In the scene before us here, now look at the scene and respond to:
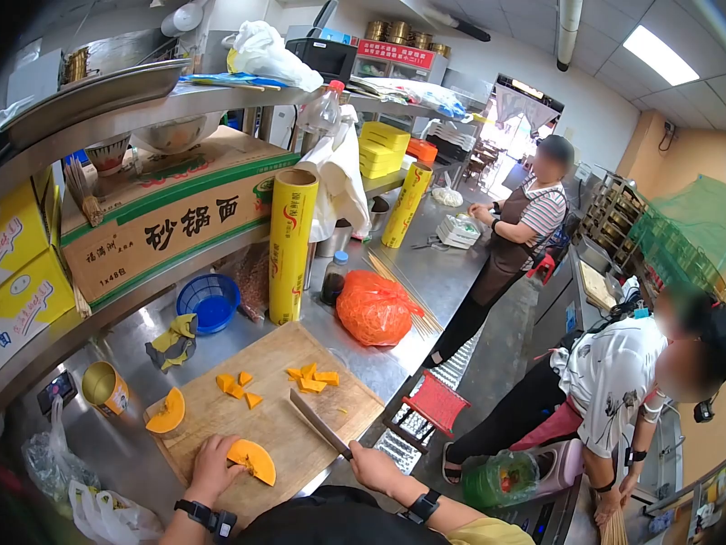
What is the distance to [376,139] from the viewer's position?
3.154ft

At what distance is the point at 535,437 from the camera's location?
0.696 m

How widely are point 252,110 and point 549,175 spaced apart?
1368mm

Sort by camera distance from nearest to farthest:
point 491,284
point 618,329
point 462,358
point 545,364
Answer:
point 618,329 → point 545,364 → point 491,284 → point 462,358

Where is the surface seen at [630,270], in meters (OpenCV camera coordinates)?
(2.976, -0.053, 2.035)

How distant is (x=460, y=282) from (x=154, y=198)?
112.5 cm

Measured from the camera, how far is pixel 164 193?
1.093ft

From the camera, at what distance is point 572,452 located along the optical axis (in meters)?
0.851

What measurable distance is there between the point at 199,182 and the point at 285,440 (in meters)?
0.517

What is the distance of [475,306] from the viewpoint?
5.165 feet

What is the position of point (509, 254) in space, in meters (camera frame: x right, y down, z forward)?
(0.812, -0.105, 1.399)

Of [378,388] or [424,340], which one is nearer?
[378,388]

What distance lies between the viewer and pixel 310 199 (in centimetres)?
51.1

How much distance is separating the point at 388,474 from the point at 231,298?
586 millimetres

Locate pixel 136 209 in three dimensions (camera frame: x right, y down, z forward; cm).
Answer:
(-32.0, -9.1, 29.0)

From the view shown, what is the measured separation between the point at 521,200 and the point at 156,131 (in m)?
1.571

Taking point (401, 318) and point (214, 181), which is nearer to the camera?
point (214, 181)

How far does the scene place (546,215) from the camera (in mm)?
1149

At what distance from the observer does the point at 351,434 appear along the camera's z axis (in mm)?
533

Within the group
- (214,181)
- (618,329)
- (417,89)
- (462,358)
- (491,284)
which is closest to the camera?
(214,181)

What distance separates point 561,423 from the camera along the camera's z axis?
65.3 cm

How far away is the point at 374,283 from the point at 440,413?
0.818 meters

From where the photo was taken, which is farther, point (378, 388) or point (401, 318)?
point (401, 318)
